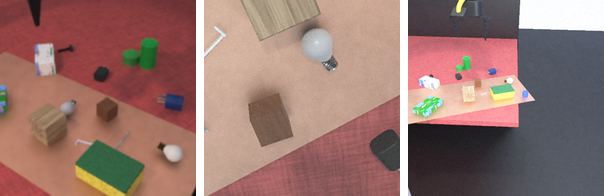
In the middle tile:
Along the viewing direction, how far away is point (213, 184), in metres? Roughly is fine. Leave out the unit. 0.47
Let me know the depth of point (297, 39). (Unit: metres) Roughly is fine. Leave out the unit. 0.41
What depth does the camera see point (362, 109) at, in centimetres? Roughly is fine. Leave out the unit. 46
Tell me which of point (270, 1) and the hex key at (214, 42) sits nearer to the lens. point (270, 1)
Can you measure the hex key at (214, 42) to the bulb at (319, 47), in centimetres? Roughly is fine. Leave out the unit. 9
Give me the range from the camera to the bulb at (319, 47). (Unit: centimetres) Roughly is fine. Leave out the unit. 39
